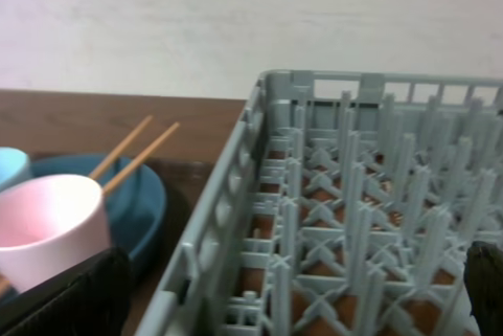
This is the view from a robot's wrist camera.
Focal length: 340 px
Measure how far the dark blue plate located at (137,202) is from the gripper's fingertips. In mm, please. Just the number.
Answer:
295
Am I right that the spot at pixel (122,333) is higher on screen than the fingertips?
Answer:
no
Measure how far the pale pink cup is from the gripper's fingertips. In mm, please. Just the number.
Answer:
247
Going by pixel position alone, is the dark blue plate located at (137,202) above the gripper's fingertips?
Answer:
yes
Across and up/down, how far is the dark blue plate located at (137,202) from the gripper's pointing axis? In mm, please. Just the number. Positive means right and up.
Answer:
(-158, -121)
